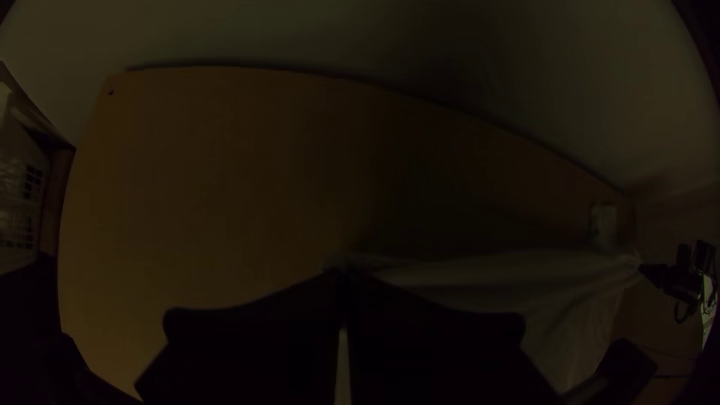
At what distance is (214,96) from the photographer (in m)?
0.191

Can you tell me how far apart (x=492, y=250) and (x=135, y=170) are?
0.332 m

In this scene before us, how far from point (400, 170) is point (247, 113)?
13.6 cm

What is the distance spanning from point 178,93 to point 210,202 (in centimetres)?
11.2

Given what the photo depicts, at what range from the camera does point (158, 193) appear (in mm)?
167

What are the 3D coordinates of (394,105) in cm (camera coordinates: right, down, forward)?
(4.7, -9.3, 22.6)

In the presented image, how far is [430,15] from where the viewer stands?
0.160 metres

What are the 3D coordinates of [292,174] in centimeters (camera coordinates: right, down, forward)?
(-3.8, -2.4, 19.3)

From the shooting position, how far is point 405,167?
21.5 cm

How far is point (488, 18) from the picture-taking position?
14.6 cm

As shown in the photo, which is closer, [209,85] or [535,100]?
[209,85]

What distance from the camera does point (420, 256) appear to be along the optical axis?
20.3 cm

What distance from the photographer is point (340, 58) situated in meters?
0.224

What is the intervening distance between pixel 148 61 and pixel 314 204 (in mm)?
255

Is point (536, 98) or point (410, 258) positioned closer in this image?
point (410, 258)

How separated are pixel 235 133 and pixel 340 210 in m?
0.104

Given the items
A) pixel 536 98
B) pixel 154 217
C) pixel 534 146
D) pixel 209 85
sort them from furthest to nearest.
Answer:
pixel 534 146 → pixel 536 98 → pixel 209 85 → pixel 154 217

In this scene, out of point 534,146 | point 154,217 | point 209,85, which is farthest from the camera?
point 534,146

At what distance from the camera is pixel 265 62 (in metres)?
0.224

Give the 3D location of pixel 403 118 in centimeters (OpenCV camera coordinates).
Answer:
(5.5, -7.9, 22.5)

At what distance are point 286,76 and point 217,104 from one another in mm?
67

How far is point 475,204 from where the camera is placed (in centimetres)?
22.4
